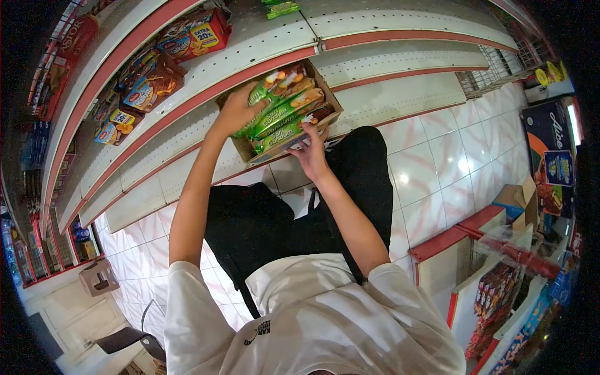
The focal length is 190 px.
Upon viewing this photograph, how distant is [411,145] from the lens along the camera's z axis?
888 millimetres

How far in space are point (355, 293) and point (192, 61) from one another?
1.802ft

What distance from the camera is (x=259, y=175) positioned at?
984 millimetres

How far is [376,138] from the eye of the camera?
483 millimetres

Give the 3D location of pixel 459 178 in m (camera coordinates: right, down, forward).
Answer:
(1.038, -0.062, 0.885)

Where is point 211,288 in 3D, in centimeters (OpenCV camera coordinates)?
(-53.0, 62.6, 100.8)

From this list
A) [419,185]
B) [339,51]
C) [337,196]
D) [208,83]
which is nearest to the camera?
[208,83]

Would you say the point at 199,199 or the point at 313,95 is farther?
the point at 313,95

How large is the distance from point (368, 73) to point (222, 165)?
701 mm

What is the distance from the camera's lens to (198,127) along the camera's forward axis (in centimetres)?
53.8

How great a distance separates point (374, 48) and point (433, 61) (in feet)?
0.80

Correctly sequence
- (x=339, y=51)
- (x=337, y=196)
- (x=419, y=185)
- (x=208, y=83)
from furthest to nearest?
(x=419, y=185) → (x=339, y=51) → (x=337, y=196) → (x=208, y=83)

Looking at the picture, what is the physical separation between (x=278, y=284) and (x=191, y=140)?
0.51 m

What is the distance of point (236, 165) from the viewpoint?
2.791 feet

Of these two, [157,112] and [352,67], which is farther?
[352,67]

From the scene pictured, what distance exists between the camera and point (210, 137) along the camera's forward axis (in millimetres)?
318

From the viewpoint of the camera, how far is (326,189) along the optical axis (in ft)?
1.36

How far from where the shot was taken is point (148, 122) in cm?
31.1

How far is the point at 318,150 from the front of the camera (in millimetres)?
400

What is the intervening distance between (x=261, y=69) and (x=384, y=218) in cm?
45.8

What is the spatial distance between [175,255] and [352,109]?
0.81 metres

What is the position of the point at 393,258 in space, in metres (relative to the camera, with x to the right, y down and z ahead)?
(0.580, 0.413, 0.974)

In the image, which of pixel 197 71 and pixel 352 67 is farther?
pixel 352 67
